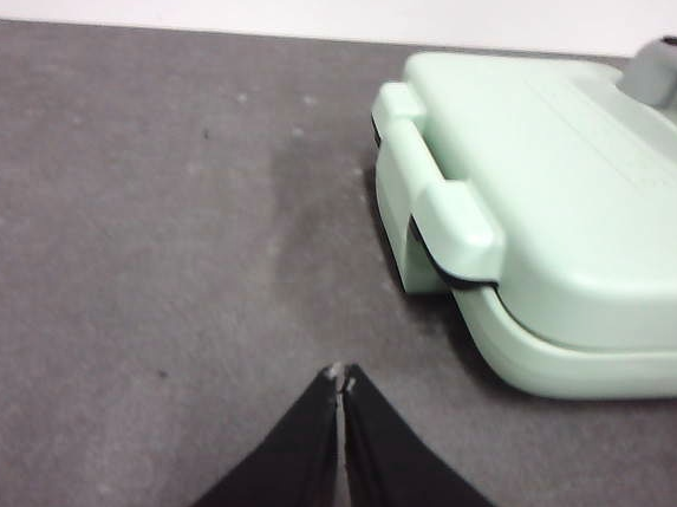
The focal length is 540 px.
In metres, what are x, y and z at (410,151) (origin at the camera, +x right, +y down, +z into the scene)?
(0.039, -0.055, 0.290)

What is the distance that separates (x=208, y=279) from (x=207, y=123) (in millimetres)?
202

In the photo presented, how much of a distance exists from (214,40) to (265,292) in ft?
1.43

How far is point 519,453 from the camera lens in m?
0.23

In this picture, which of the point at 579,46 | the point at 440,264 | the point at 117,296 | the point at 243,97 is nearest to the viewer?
the point at 440,264

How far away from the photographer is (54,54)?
54.3cm

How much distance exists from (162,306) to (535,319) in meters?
0.18

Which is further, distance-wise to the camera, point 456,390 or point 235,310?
point 235,310

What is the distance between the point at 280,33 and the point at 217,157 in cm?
32.2

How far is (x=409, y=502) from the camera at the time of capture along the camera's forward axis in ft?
0.23

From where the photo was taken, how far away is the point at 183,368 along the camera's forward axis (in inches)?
9.93

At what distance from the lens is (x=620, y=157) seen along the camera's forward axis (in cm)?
26.8

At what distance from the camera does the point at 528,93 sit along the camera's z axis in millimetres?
328

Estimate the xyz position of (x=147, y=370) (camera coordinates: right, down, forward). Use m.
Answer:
(-0.088, 0.054, 0.249)

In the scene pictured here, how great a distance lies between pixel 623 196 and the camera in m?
0.24

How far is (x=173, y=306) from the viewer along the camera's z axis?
0.28m

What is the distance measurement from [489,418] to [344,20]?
0.56m

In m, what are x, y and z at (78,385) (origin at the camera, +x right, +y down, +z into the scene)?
(-0.115, 0.059, 0.240)

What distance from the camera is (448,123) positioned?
0.29 m

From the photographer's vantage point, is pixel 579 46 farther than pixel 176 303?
Yes

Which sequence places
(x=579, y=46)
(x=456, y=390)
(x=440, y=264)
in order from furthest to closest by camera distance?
(x=579, y=46), (x=456, y=390), (x=440, y=264)

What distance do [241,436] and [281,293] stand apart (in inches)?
3.55

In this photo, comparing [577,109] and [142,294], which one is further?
[577,109]
